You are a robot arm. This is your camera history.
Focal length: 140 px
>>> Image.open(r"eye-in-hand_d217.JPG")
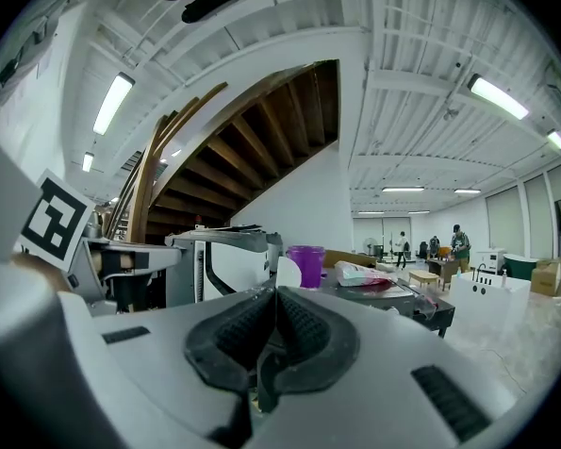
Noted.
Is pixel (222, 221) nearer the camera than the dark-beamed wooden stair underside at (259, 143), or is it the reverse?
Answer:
The dark-beamed wooden stair underside at (259, 143).
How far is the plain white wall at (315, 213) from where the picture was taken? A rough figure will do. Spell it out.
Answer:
One hundred ninety-six centimetres.
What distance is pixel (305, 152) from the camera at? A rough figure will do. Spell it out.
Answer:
One hundred eighty-four centimetres.
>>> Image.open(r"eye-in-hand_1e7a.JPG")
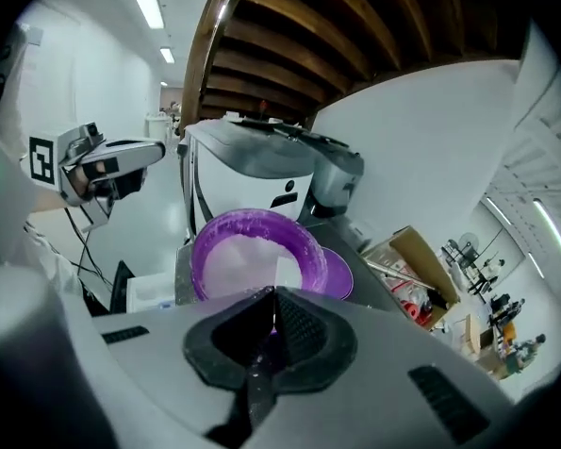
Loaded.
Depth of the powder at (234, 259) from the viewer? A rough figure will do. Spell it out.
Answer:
Eighteen centimetres.
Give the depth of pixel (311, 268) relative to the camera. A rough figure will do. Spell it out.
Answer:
Nineteen centimetres.
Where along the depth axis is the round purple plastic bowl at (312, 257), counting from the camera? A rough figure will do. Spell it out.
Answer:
Nineteen centimetres.
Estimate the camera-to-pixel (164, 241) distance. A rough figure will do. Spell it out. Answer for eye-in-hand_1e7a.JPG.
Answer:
One hundred twelve centimetres.
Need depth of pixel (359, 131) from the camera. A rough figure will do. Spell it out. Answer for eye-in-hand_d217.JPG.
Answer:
One hundred forty-seven centimetres.
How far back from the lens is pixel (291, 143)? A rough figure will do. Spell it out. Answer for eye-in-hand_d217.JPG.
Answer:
One hundred sixty-six centimetres.
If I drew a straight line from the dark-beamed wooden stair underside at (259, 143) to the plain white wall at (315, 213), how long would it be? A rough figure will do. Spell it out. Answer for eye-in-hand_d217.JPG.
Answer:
One hundred fifteen centimetres.
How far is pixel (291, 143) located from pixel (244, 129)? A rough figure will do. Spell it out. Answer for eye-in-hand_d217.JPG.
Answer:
Seventy-five centimetres.
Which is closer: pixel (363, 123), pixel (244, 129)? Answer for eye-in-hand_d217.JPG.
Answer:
Pixel (244, 129).
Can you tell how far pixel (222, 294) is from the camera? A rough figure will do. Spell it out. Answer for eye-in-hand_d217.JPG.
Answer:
Seventy-one centimetres.
